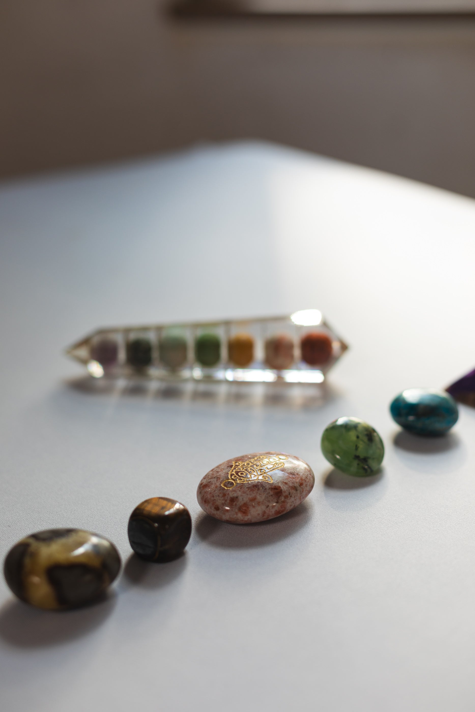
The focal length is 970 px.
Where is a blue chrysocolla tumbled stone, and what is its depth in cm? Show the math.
Position in the image: (424, 411)
Opposite edges: (390, 406), (458, 415)
Span in the image = sqrt((458 - 390)^2 + (415 - 406)^2) = 69 px
Physical span ≈ 2.3 cm
Depth = focal length * physical span / span in the image = 970 * 2.3 / 69 = 32.3 cm
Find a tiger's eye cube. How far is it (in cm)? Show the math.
Position in the image: (159, 529)
Opposite edges: (140, 557), (178, 502)
Span in the image = sqrt((178 - 140)^2 + (557 - 502)^2) = 67 px
Physical span ≈ 1.9 cm
Depth = focal length * physical span / span in the image = 970 * 1.9 / 67 = 27.5 cm
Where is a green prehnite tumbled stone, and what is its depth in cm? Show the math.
Position in the image: (352, 446)
Opposite edges: (326, 427), (379, 466)
Span in the image = sqrt((379 - 326)^2 + (466 - 427)^2) = 66 px
Physical span ≈ 2.1 cm
Depth = focal length * physical span / span in the image = 970 * 2.1 / 66 = 30.9 cm
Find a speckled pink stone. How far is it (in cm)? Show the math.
Position in the image: (255, 486)
Opposite edges: (198, 499), (313, 476)
Span in the image = sqrt((313 - 198)^2 + (499 - 476)^2) = 117 px
Physical span ≈ 3.5 cm
Depth = focal length * physical span / span in the image = 970 * 3.5 / 117 = 29.0 cm
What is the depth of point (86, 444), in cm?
34.4
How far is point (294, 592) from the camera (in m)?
0.263
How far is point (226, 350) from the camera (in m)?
0.389
